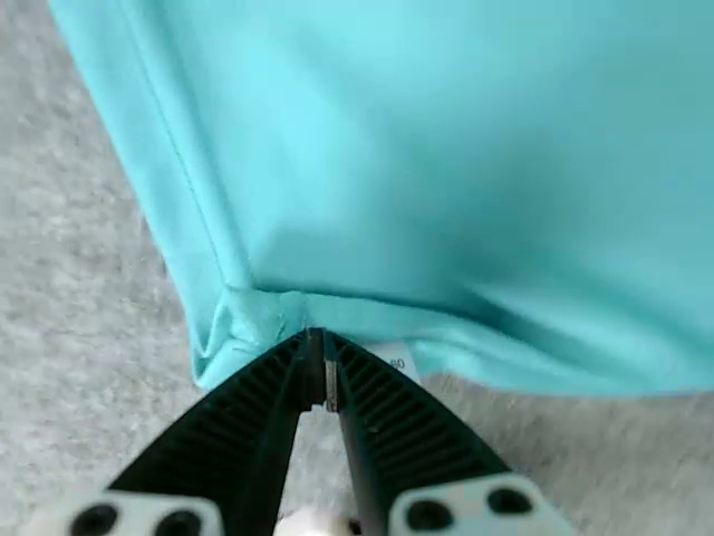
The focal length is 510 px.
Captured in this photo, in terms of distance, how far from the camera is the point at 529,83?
0.118 meters

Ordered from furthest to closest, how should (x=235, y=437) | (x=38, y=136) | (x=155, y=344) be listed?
(x=155, y=344) → (x=38, y=136) → (x=235, y=437)

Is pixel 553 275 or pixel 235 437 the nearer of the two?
pixel 235 437

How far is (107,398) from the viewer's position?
6.55 inches

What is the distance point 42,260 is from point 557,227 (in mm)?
139

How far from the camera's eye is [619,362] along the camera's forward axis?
0.150m

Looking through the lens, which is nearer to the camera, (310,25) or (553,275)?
(310,25)

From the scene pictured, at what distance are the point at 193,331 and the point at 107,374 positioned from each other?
3.8cm

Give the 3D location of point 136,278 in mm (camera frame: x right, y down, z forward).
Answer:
(-58, 5, 143)

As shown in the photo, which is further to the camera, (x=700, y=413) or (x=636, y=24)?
(x=700, y=413)

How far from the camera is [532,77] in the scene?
118 millimetres

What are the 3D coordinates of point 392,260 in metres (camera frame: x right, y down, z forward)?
(0.013, 0.000, 0.138)

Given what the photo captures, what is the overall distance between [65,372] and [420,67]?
13.9 cm

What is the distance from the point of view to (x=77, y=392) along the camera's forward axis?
165 millimetres

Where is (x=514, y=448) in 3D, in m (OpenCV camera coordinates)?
(0.061, 0.067, 0.183)

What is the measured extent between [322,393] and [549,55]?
93 mm

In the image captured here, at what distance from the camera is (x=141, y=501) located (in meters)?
0.074

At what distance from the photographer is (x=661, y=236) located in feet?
0.449

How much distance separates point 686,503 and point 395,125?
0.676ft

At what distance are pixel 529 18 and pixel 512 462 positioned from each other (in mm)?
149

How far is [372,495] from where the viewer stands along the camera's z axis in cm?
8.1

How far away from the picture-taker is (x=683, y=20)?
11.3cm

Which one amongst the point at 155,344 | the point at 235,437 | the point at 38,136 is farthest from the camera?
the point at 155,344
